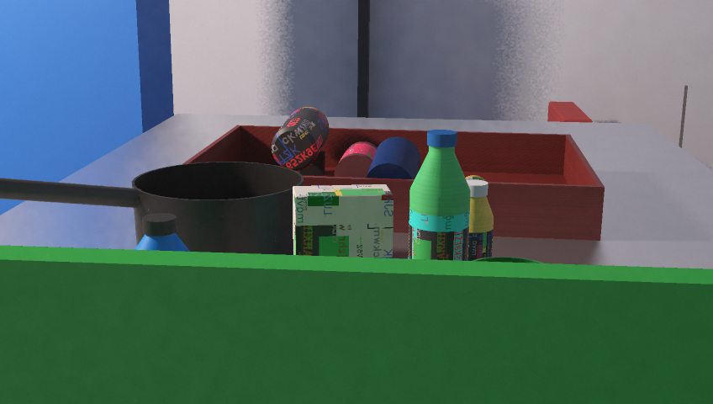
The jar at [300, 139] vs the point at [282, 225]: is the first one farther from the camera? Yes or no? -> yes
Distance from the point at [321, 167] to the point at [551, 364]? Round it. -> That's roughly 4ft.
i need the depth for the point at [382, 149]
Round it. -> 4ft.
Which of the point at [431, 213] and the point at [179, 138] is the camera farther from? -> The point at [179, 138].
I want to know how far the point at [431, 213] is from the jar at [300, 139]. Round it. -> I'd say 2ft.
